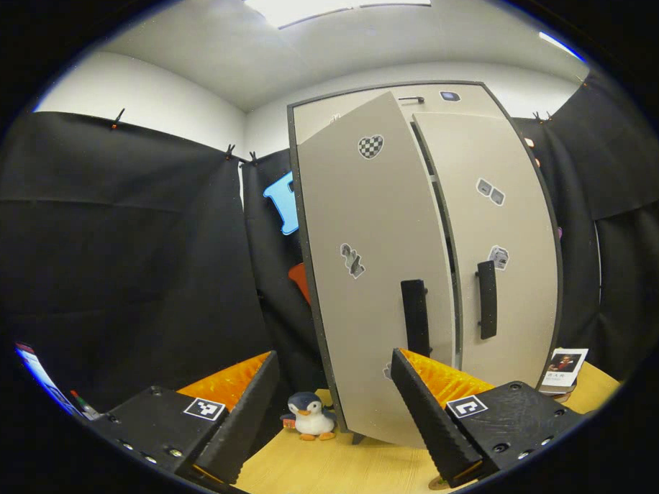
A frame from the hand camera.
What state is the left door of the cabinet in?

Slightly open

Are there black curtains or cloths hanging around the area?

Yes, black cloth hangs on both sides of the scene.

If you measured from the camera, how much farther would the penguin toy @ (310, 415) be than point (242, 408), in inches? Roughly is fine. Digits only.

17

How far is the beige cabinet @ (378, 278) from me, looking through this camera, in inches? Roughly is fine. Digits only.

13

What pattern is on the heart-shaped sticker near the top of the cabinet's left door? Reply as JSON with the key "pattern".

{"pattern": "checkered"}

